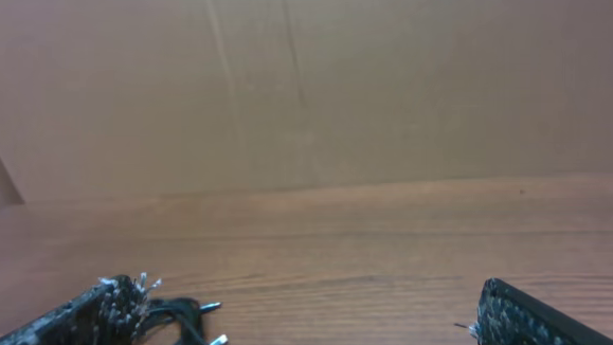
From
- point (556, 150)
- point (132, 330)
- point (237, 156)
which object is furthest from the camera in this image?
point (237, 156)

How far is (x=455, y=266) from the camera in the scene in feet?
1.389

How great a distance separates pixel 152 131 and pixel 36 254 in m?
0.319

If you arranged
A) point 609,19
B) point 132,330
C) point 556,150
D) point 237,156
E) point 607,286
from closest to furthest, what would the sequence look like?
1. point 132,330
2. point 607,286
3. point 609,19
4. point 556,150
5. point 237,156

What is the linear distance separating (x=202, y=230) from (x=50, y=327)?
0.587 meters

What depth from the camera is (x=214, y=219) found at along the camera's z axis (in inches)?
25.78

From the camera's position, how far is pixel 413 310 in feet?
1.237

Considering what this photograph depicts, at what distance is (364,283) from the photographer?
428 millimetres

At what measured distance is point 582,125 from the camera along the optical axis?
0.532 meters

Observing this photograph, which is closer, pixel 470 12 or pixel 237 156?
pixel 470 12

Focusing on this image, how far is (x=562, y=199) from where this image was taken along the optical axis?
49.9 cm

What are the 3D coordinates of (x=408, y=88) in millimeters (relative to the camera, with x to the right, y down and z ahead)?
(172, -142, 575)

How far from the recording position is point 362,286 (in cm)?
42.5

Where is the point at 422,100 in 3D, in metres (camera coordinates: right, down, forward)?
(0.198, -0.123, 0.577)

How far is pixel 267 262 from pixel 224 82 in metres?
0.351

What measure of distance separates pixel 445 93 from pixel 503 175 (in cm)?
18.1

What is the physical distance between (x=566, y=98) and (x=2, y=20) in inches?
41.75

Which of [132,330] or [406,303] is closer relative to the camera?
[132,330]

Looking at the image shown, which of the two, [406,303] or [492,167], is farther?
[492,167]

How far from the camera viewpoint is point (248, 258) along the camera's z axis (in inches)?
20.54

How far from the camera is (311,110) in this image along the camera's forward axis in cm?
63.3

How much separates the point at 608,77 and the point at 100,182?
1015mm

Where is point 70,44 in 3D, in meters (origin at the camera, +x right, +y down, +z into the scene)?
(-0.477, -0.258, 0.695)
